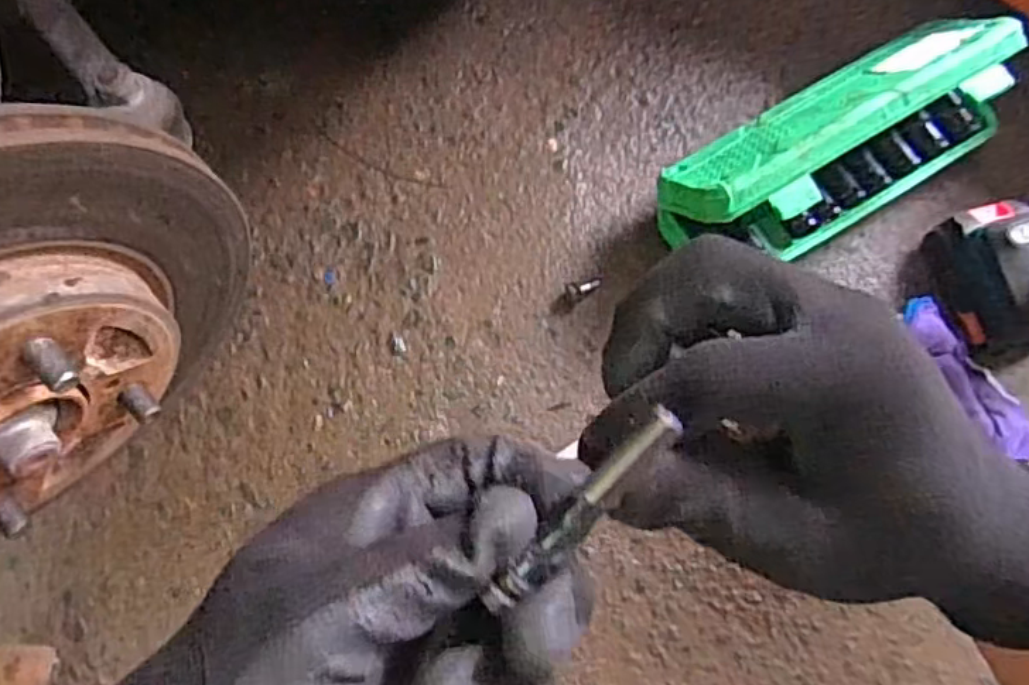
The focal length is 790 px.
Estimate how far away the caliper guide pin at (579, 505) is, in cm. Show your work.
Edge pixels: (672, 413), (492, 612)
Physical size ≈ 7.0 cm
Size in the image = sqrt((672 - 492)^2 + (612 - 413)^2) = 268 px
Depth = focal length * physical size / size in the image = 790 * 7.0 / 268 = 20.6 cm
